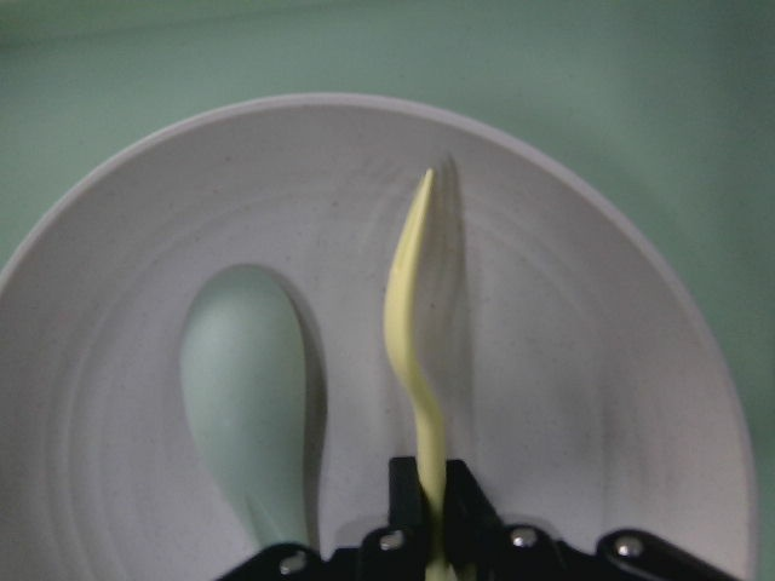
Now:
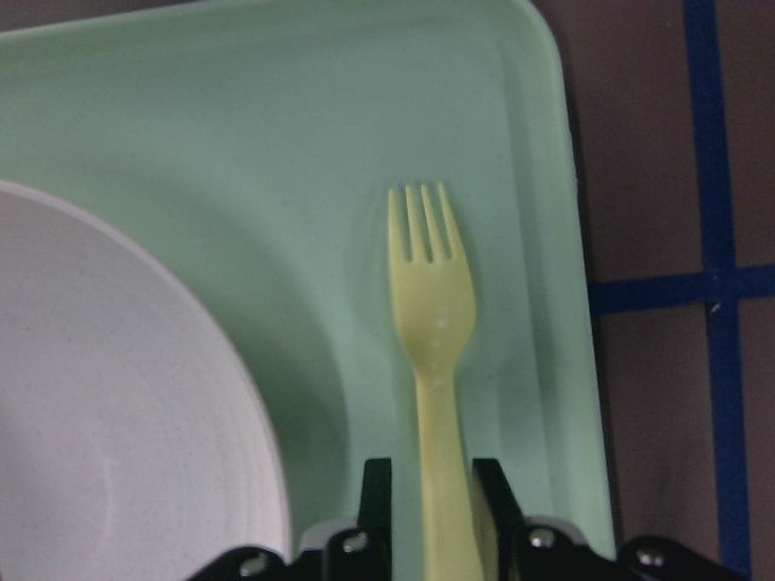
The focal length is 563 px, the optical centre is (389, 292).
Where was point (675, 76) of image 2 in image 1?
out of view
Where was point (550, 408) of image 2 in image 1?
out of view
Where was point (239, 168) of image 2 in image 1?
[653, 123]
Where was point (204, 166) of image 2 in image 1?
[609, 118]
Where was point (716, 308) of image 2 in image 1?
out of view
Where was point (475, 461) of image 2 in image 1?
on the gripper
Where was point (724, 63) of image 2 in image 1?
out of view
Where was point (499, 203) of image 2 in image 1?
out of view
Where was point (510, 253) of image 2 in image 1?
out of view
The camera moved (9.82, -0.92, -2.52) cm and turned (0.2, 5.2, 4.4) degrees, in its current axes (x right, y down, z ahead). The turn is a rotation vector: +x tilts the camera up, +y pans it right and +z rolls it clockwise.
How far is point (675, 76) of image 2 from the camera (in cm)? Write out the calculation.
Same point in image 1: out of view, so can't triangulate
Depth ~ 17.0 cm
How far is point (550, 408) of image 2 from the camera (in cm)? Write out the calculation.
Same point in image 1: out of view, so can't triangulate
Depth ~ 17.6 cm
